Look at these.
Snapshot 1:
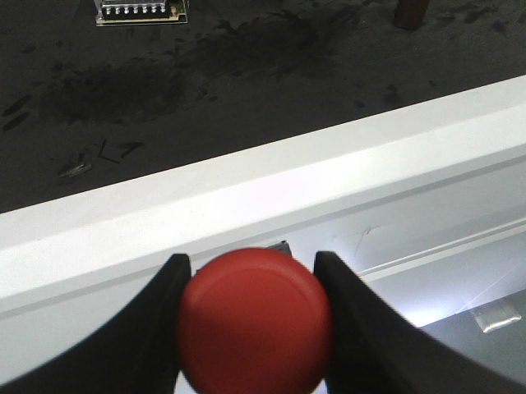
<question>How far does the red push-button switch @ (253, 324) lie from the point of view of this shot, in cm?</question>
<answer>9.4 centimeters</answer>
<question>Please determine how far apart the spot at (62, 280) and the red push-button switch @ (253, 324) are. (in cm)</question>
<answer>20.1 centimeters</answer>
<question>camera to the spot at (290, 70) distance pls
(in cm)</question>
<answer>38.6 centimeters</answer>
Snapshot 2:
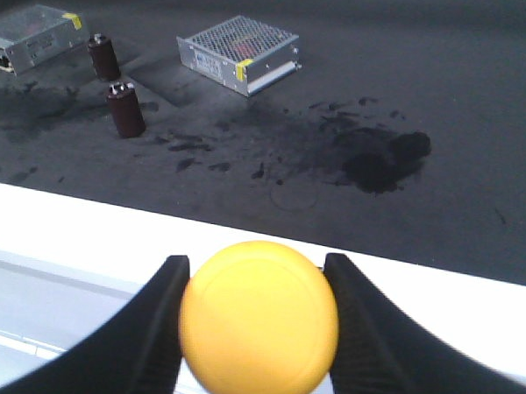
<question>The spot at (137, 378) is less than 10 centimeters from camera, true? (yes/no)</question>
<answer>yes</answer>
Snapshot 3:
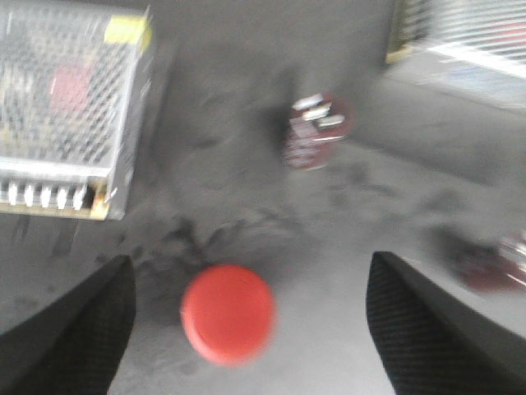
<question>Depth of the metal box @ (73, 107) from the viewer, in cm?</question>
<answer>24.3 centimeters</answer>
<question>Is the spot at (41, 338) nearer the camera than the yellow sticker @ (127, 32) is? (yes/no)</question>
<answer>yes</answer>
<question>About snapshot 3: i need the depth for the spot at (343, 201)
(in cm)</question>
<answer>27.5 centimeters</answer>
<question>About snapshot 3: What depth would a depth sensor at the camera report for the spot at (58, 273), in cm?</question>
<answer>24.7 centimeters</answer>
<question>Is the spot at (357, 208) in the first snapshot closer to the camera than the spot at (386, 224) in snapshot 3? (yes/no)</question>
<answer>no</answer>
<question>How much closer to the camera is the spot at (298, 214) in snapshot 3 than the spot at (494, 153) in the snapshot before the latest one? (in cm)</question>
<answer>14.3 centimeters</answer>
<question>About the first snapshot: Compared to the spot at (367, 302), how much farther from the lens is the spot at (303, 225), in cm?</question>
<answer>22.6 centimeters</answer>
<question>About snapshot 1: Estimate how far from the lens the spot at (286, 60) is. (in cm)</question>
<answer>39.5 centimeters</answer>
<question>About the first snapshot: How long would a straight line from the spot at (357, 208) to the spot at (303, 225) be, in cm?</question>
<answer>5.1 centimeters</answer>
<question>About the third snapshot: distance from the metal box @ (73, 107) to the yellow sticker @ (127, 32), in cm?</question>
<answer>6.1 centimeters</answer>
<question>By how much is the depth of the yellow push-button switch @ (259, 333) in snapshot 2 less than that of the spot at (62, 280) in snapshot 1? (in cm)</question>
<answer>15.8 centimeters</answer>
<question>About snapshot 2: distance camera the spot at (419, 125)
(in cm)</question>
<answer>45.0 centimeters</answer>
